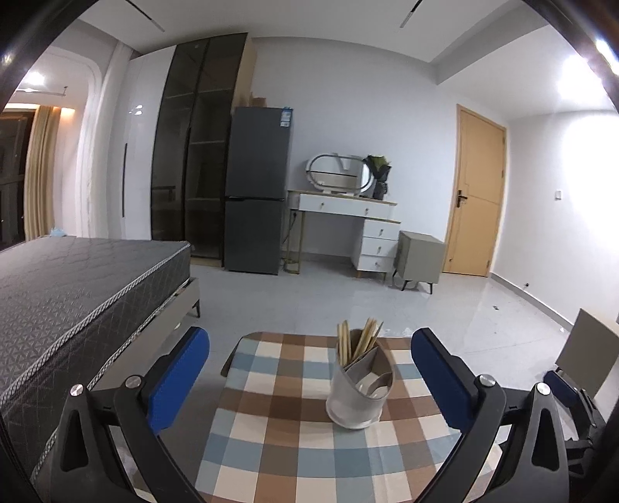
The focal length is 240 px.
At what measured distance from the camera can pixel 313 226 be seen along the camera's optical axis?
2480 mm

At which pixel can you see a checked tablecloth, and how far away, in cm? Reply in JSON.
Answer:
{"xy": [294, 418], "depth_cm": 39.5}

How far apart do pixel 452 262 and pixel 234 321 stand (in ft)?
8.60

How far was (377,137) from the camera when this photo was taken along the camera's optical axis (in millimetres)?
2170

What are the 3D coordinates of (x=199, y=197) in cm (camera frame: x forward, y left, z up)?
(189.8, 96.8, 59.3)

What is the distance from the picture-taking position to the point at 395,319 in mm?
1516

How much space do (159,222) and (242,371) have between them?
2.04 meters

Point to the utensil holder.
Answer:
(360, 390)

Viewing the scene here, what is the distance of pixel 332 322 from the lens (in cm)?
144.0

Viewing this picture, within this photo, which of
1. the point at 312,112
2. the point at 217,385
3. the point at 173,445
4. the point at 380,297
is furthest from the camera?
the point at 312,112

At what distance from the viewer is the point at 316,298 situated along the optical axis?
173.1cm

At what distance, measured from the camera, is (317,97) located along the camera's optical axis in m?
2.03

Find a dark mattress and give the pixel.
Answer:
[76,286]

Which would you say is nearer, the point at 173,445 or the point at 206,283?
the point at 173,445

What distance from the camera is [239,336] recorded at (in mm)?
1192

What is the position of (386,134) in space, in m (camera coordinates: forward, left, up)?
(2.156, -0.822, 1.378)

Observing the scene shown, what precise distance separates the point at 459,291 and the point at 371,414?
7.440ft

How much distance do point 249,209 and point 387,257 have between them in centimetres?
128.3

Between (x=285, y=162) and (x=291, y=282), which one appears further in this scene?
(x=291, y=282)

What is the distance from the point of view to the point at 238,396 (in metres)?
0.43
